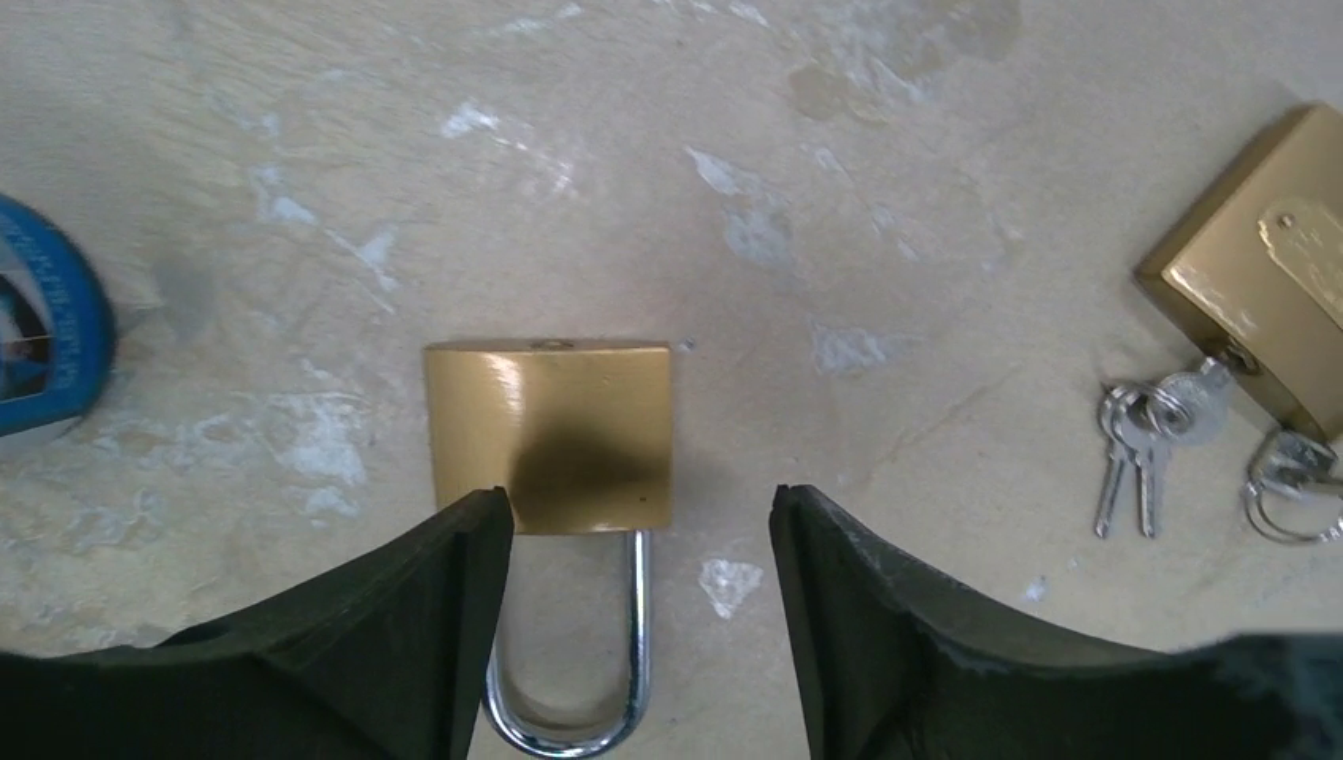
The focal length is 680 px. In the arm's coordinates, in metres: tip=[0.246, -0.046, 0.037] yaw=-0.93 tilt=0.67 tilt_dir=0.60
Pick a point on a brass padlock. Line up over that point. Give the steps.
Brass padlock: pixel (547, 436)
Spot straight below the gripper: (647, 482)
Offset right in the image ≈ -0.024 m
Offset up in the image ≈ 0.012 m
Image right, in the arm's axes = (cos(yaw), sin(yaw)) = (cos(-0.93), sin(-0.93)) = (0.598, -0.802)
Image up, in the arm's axes = (-sin(yaw), cos(yaw)) = (0.802, 0.598)
Move = offset right * image right + offset up * image up = -0.024 * (0.598, -0.802) + 0.012 * (0.802, 0.598) = (-0.005, 0.026) m
Goal = tip + move = (0.246, -0.046) + (-0.005, 0.026) = (0.241, -0.020) m
Length of the move = sqrt((-0.005)^2 + 0.026^2) = 0.026 m
Already lined up (within 0.02 m)? 0.026 >= 0.02, so no
